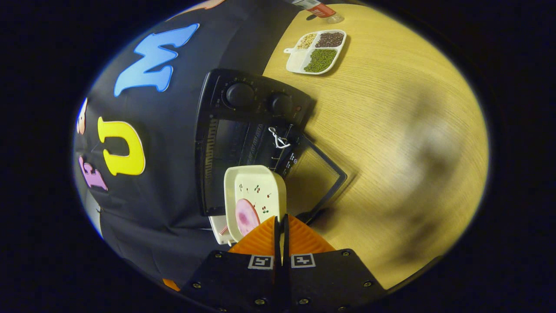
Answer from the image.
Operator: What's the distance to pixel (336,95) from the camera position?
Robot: The camera is 195 millimetres from pixel (336,95).
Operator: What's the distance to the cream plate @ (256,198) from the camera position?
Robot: The camera is 189 millimetres from the cream plate @ (256,198).
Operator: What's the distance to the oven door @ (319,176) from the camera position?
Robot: The camera is 185 millimetres from the oven door @ (319,176).
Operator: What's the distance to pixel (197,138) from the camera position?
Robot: The camera is 177 millimetres from pixel (197,138).
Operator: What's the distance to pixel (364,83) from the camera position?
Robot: The camera is 147 millimetres from pixel (364,83).
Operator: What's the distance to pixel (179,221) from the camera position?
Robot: The camera is 604 millimetres from pixel (179,221).
